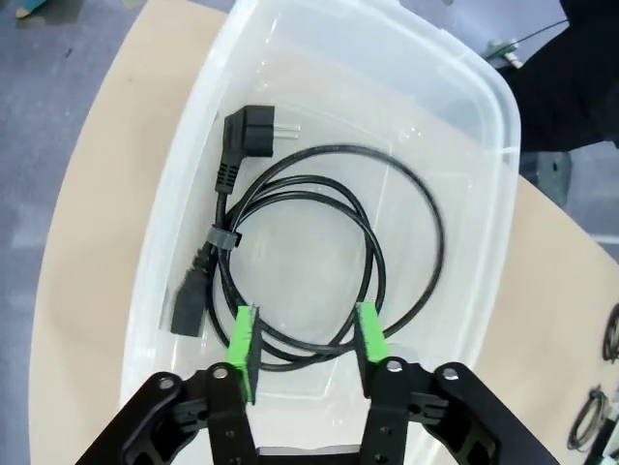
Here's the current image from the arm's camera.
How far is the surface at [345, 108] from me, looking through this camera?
About 0.281 meters.
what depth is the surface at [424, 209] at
About 0.316 meters.
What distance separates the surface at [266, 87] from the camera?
About 0.255 meters.
